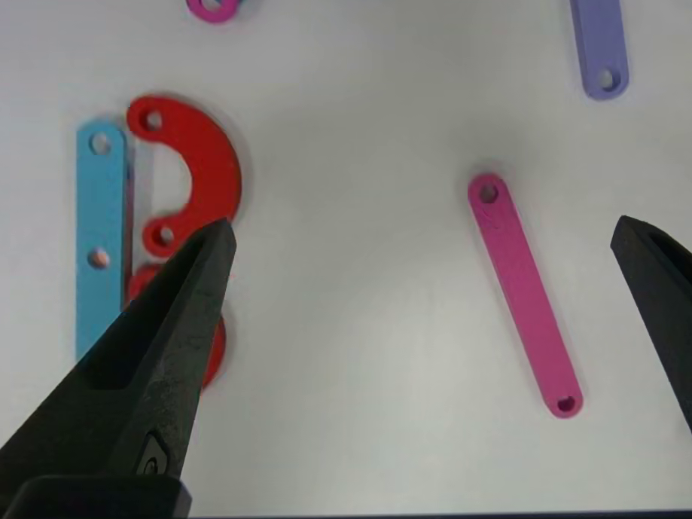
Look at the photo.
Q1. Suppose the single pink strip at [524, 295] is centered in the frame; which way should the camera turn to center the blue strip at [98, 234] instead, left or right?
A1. left

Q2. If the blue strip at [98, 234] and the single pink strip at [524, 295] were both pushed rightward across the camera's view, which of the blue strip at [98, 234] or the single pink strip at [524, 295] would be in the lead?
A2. the single pink strip

